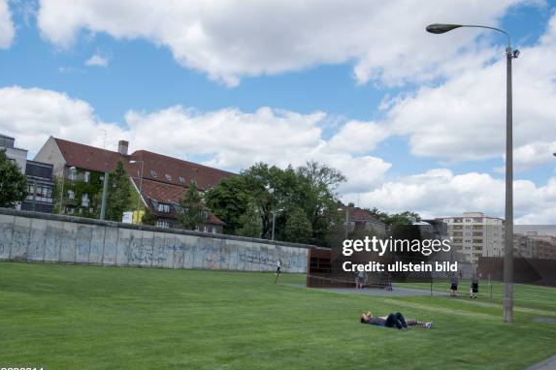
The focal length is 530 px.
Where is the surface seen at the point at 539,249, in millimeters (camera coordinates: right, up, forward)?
(35805, -8826, 72360)

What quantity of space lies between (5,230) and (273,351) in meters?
28.5

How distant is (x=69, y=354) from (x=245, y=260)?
149ft

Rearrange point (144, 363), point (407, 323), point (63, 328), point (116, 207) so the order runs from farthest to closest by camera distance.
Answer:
point (116, 207) → point (407, 323) → point (63, 328) → point (144, 363)

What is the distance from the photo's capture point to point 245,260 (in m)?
53.8

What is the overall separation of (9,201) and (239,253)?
79.9 feet

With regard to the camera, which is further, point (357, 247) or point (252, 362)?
point (357, 247)

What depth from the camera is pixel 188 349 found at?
981 centimetres

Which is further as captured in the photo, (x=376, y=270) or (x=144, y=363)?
(x=376, y=270)

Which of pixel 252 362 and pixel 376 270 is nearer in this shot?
pixel 252 362

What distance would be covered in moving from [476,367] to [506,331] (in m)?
7.54

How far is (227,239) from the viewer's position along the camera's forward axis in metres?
51.8

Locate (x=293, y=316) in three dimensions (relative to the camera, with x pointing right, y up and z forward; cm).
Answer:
(50, -420, 1690)

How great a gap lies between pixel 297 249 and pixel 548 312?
37066 millimetres

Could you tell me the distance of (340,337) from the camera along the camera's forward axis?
12918mm

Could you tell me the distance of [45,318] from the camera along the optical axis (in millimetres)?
12158

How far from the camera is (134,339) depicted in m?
10.3

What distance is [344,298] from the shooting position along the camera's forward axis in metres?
27.4

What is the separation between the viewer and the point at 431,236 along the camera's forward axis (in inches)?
2402

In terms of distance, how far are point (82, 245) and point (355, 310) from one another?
24.2 meters

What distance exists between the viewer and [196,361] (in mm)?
8795

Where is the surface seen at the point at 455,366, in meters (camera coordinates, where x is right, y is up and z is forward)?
(3.46, -3.55, 10.30)

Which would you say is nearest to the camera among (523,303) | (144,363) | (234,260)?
(144,363)
